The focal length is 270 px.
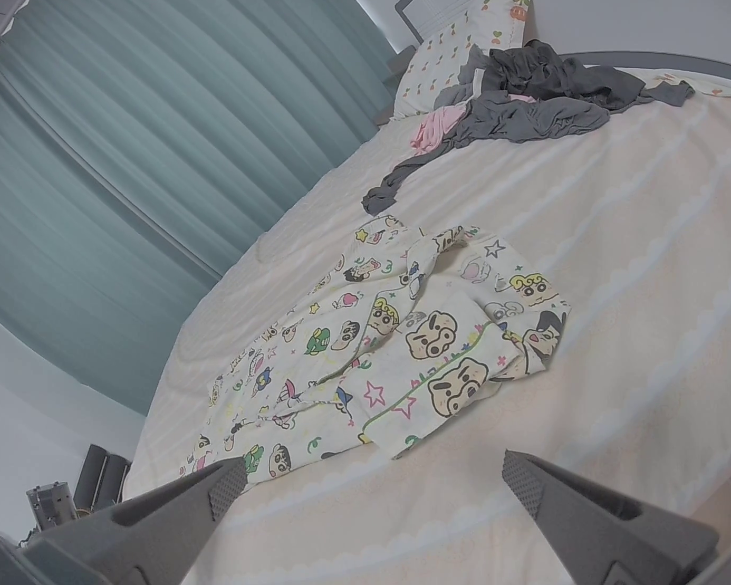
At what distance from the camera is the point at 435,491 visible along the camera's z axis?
16.8 cm

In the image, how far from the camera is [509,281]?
0.251 metres

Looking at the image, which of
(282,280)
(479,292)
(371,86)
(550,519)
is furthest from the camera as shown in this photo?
(371,86)

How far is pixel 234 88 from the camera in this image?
1191 mm

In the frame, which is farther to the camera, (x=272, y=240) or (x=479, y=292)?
(x=272, y=240)

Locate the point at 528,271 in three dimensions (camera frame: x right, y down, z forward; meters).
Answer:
(0.159, -0.023, 0.244)

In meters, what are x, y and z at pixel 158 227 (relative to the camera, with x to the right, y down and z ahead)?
(-1.223, -0.416, 1.380)

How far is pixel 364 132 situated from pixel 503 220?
1.522 m

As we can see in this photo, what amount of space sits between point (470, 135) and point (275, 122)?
4.062 ft

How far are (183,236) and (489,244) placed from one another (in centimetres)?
171.0

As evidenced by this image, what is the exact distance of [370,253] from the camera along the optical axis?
1.335ft

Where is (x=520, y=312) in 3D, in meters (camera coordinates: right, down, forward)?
(0.135, 0.015, 0.218)

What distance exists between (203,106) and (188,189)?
46.5 centimetres

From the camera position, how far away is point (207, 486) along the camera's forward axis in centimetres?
6.0

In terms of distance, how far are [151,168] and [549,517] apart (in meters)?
1.883

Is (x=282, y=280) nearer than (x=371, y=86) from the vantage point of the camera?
Yes

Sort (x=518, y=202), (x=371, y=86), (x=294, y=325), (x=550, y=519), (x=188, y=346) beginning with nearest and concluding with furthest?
(x=550, y=519) → (x=518, y=202) → (x=294, y=325) → (x=188, y=346) → (x=371, y=86)

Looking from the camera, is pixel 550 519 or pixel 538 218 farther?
pixel 538 218

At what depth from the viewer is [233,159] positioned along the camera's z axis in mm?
1361

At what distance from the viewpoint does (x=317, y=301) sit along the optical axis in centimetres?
44.5

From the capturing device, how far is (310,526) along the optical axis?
20.2 centimetres

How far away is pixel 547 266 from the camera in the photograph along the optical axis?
23.7cm

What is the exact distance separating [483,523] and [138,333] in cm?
224.9
